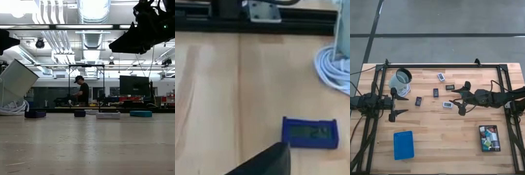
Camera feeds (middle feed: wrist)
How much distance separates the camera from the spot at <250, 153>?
I'd estimate 36.1 centimetres.

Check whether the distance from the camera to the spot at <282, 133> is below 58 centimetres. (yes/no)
Yes.

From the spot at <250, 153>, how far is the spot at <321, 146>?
approx 7.5 centimetres

